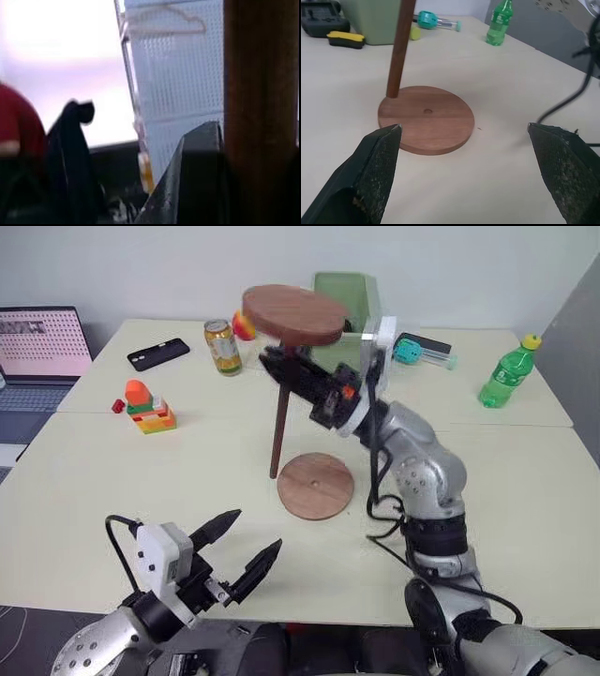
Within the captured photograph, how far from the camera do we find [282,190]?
0.240ft

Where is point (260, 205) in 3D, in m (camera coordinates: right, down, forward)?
(0.018, 0.015, 0.073)

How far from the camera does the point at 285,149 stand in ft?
0.237

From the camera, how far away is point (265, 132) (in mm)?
71

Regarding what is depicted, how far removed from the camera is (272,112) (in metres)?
0.070

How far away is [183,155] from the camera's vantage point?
0.248 feet

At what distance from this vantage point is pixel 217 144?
79mm

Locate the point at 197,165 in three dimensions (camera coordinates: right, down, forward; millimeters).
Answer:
(8, 9, 72)

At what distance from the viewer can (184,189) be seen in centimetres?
6.8

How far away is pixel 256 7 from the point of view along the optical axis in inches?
2.62

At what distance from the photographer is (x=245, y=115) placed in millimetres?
72
